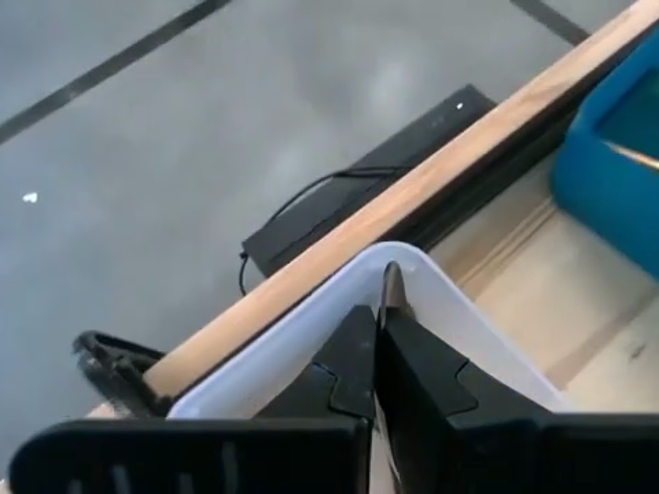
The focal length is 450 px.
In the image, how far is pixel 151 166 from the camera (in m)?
1.350

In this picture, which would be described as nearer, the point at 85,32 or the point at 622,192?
the point at 622,192

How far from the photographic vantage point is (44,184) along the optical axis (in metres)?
1.364

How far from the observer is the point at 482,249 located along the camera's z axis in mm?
250

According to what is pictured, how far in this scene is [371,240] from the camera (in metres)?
0.240

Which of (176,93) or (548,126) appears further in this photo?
(176,93)

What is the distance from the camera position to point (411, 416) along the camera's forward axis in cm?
7.3

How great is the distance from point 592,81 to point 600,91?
0.097 m

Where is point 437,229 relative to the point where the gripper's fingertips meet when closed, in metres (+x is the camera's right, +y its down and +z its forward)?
(0.048, -0.030, 0.139)

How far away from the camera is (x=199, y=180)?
131.7 cm

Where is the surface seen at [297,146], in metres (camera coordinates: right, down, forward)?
(-0.095, -0.300, 1.331)

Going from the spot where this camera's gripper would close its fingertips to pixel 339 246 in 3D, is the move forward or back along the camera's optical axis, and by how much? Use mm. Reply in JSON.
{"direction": "forward", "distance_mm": 133}

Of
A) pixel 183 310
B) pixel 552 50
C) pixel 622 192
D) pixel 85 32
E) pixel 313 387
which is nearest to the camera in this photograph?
pixel 313 387

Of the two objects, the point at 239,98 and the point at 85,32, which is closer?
the point at 239,98

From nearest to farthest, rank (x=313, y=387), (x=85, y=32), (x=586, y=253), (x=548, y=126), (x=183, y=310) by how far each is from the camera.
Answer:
(x=313, y=387) < (x=586, y=253) < (x=548, y=126) < (x=183, y=310) < (x=85, y=32)

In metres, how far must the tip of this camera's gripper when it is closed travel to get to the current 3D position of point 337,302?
0.076

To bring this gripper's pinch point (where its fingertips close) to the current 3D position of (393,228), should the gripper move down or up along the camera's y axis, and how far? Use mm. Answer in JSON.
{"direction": "up", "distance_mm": 30}

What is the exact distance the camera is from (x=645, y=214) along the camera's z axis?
0.204 metres

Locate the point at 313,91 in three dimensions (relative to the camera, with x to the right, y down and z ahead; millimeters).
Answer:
(-49, -489, 1401)

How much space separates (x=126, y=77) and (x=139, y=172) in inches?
15.07

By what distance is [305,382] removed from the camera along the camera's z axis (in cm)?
6.6

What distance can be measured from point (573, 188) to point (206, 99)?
53.99 inches

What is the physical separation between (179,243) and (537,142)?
112.8 centimetres

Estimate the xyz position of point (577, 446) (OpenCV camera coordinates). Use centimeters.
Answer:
(2.0, 1.6, 3.4)

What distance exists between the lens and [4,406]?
1133mm

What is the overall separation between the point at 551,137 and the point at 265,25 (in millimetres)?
1476

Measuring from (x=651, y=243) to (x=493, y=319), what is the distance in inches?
3.32
